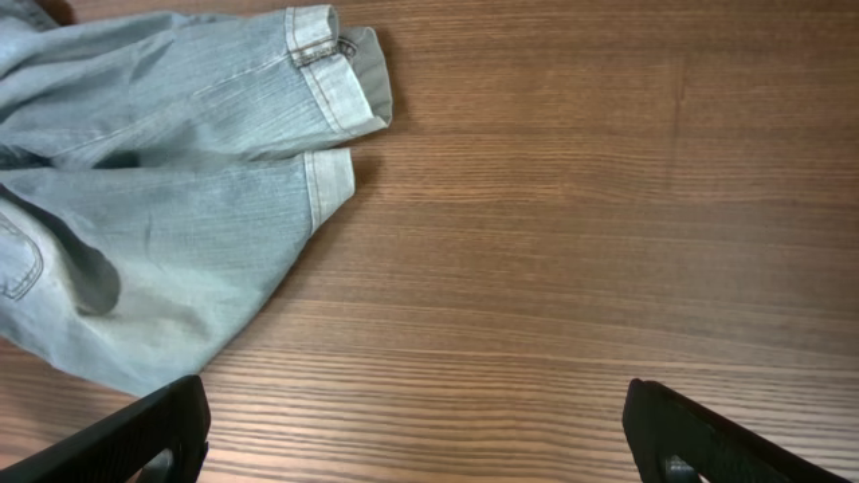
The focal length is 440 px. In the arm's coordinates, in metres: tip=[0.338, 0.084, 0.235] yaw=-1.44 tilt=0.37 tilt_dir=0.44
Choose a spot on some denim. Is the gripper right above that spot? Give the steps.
Denim: pixel (177, 114)
Where the gripper would land: (464, 261)
Gap right in the image ~ -0.226 m
Gap up in the image ~ 0.114 m
Image right, in the arm's axes = (cos(yaw), sin(yaw)) = (cos(-1.44), sin(-1.44)) = (0.130, -0.991)
Image up, in the arm's axes = (-sin(yaw), cos(yaw)) = (0.991, 0.130)
Move = gap right * image right + gap up * image up = -0.226 * (0.130, -0.991) + 0.114 * (0.991, 0.130) = (0.084, 0.239) m
Goal = tip + move = (0.338, 0.084) + (0.084, 0.239) = (0.422, 0.323) m
Distance to move = sqrt(0.084**2 + 0.239**2) = 0.253 m
Lined up (within 0.02 m)? 0.253 >= 0.02, so no
